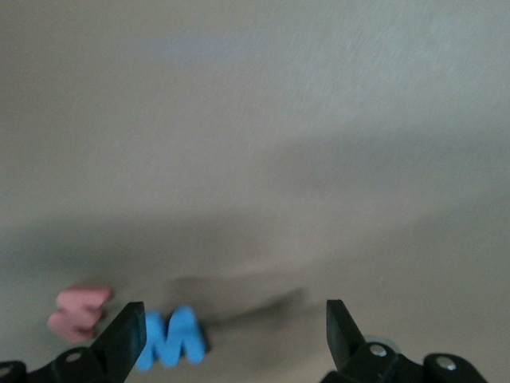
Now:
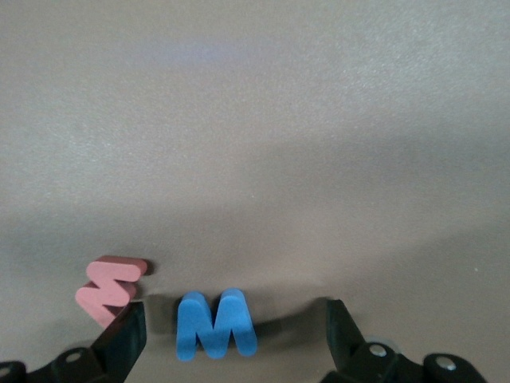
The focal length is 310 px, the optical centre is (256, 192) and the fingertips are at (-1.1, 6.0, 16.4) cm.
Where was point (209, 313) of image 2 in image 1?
[163, 329]
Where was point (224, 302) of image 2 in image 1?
[175, 318]
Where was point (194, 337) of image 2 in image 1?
[150, 351]
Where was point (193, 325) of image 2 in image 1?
[150, 340]
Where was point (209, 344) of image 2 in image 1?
[163, 355]
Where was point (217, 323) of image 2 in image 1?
[170, 337]
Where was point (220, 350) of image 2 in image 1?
[173, 360]
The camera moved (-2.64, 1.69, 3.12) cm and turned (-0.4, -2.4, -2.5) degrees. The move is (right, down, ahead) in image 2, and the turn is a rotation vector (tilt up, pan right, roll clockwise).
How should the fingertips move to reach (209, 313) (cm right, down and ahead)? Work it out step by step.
Same point in image 1: (163, 329)
Lens distortion: small
Corrected for the turn = (163, 329) rotated by (0.4, 2.4, 2.5) degrees = (172, 321)
Shift in x = 172 − 209 = -37 px
Pixels from centre = 172 − 256 = -84 px
Depth = (focal length × move right − pixels from centre × move ahead) / shift = (310 × (-2.64) − (-84) × 3.12) / (-37) = (-818.4 − (-262.08)) / (-37) = -556.32 / (-37) = 15.0 cm
Right of the camera = (x − centre x) × depth / focal length = (209 − 256) × 15.0 / 310 = -2.3 cm
Down from the camera = (y − centre y) × depth / focal length = (313 − 192) × 15.0 / 310 = 5.9 cm
Offset = (right, down, depth) − fingertips = (-2.3, 5.9, 15.0) − (-1.1, 6.0, 16.4) = (-1.2, -0.1, -1.4) cm
Is that point where the fingertips would close? yes
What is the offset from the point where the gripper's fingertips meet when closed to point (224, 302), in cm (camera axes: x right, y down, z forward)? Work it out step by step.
Same point in image 1: (175, 318)
Lens distortion: small
Corrected for the turn = (175, 318) rotated by (0.4, 2.4, 2.5) degrees = (184, 311)
Shift in x = 184 − 224 = -40 px
Pixels from centre = 184 − 256 = -72 px
Depth = (focal length × move right − pixels from centre × move ahead) / shift = (310 × (-2.64) − (-72) × 3.12) / (-40) = (-818.4 − (-224.64)) / (-40) = -593.76 / (-40) = 14.8 cm
Right of the camera = (x − centre x) × depth / focal length = (224 − 256) × 14.8 / 310 = -1.5 cm
Down from the camera = (y − centre y) × depth / focal length = (302 − 192) × 14.8 / 310 = 5.3 cm
Offset = (right, down, depth) − fingertips = (-1.5, 5.3, 14.8) − (-1.1, 6.0, 16.4) = (-0.4, -0.7, -1.6) cm
Is that point where the fingertips would close? yes
